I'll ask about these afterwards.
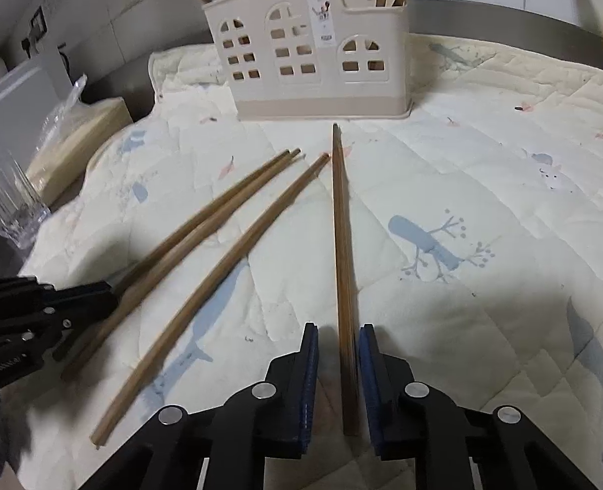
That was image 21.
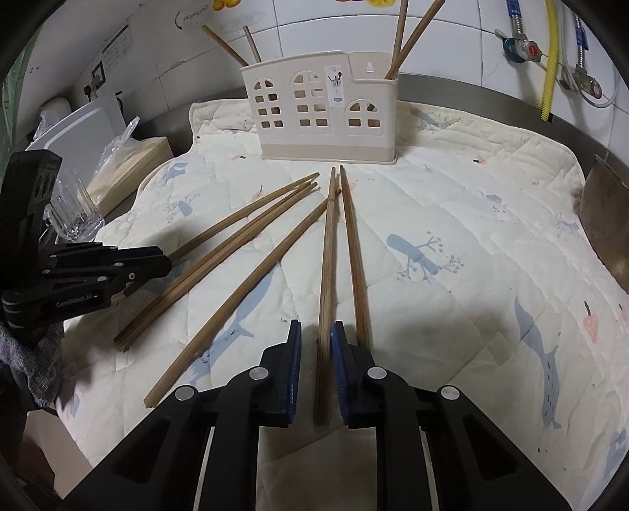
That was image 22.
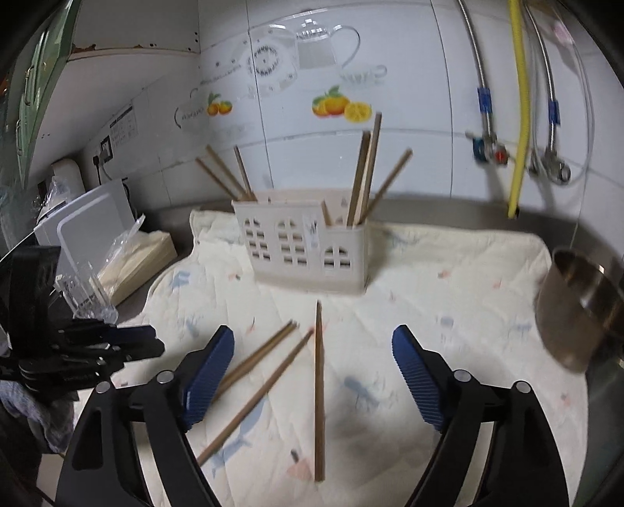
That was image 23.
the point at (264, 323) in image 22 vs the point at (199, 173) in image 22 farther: point at (199, 173) in image 22
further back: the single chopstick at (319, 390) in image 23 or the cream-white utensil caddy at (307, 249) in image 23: cream-white utensil caddy
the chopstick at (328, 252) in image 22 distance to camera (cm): 17.1
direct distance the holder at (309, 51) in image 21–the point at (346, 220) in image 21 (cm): 16.8
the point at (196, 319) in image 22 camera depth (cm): 14.9
